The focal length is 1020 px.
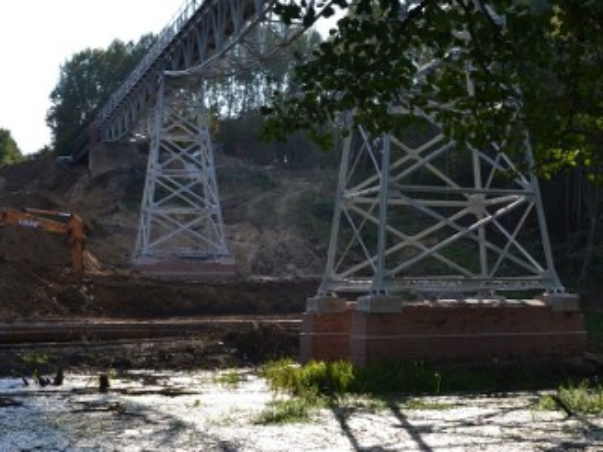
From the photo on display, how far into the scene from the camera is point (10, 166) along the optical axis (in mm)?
67293

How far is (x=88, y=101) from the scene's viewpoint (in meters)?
78.7

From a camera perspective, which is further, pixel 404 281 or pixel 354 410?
pixel 404 281

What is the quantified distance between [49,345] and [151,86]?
1893 centimetres

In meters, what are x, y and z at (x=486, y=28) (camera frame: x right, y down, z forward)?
(0.99, -1.05, 5.45)

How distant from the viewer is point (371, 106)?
5582 mm

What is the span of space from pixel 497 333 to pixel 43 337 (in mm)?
10363

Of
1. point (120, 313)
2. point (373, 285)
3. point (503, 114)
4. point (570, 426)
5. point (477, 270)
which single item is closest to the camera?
point (503, 114)

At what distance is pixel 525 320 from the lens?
55.8 ft

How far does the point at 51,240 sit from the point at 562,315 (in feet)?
85.8

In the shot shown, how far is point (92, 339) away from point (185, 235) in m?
17.4

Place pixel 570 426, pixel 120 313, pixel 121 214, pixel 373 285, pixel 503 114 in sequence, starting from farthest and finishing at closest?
pixel 121 214, pixel 120 313, pixel 373 285, pixel 570 426, pixel 503 114

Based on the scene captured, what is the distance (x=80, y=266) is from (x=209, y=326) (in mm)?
8588

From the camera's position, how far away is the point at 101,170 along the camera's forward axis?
184 ft

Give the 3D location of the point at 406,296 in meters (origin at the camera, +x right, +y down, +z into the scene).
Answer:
(2.36, 1.59, 22.97)

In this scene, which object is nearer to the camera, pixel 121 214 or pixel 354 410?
pixel 354 410

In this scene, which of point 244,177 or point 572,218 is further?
point 244,177

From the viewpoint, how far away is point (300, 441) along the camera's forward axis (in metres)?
11.0

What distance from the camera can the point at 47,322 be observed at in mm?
25381

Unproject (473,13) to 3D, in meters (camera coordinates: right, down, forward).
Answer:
(0.92, -1.13, 5.45)

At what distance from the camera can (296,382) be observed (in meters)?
15.4

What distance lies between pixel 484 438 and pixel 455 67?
6260mm

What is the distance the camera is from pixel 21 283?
3008 cm
